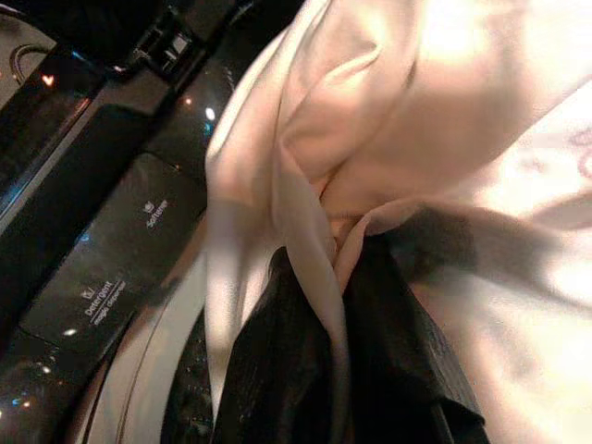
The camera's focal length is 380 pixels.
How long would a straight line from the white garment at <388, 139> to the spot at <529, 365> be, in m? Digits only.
0.055
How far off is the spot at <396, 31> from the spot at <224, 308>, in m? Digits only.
0.077
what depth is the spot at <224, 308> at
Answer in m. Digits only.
0.094
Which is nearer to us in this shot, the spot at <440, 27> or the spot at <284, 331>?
spot at <284, 331>
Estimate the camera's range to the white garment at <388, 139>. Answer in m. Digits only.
0.085
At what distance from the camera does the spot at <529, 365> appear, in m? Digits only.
0.075
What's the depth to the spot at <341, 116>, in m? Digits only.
0.084
